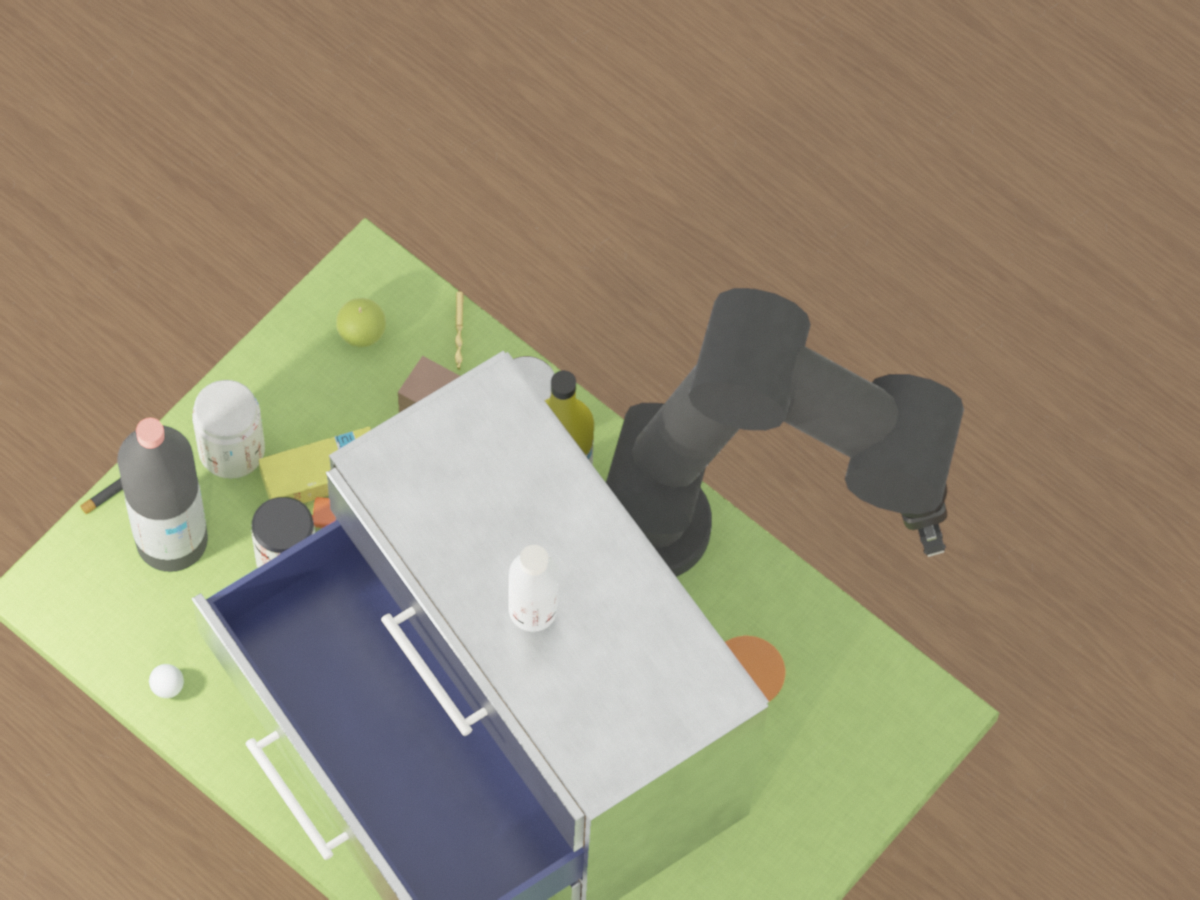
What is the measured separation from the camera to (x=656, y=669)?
13.647 ft

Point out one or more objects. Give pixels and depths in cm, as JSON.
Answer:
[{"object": "bottle", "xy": [533, 589], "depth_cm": 407.8}, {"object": "jar", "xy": [228, 429], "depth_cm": 452.6}]

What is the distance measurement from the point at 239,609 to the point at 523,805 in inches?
15.90

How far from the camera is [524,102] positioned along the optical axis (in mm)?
5877

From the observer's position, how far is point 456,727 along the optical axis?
14.338 ft

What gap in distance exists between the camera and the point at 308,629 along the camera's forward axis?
173.89 inches

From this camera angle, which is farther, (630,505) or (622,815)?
(630,505)

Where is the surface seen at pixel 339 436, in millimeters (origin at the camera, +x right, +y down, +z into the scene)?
(-317, -16, 4619)

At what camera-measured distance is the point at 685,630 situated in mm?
4180

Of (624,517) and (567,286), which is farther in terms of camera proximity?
(567,286)

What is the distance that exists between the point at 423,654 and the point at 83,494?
4.302 feet

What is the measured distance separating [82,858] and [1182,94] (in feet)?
6.772

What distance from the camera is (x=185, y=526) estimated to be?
14.694 ft

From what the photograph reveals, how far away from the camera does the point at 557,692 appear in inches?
163.21

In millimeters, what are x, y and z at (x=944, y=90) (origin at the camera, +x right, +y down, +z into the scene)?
(535, -559, 5903)

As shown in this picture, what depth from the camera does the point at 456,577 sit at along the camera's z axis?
4.200m

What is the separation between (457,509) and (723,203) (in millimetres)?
1674

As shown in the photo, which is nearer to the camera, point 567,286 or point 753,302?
point 753,302
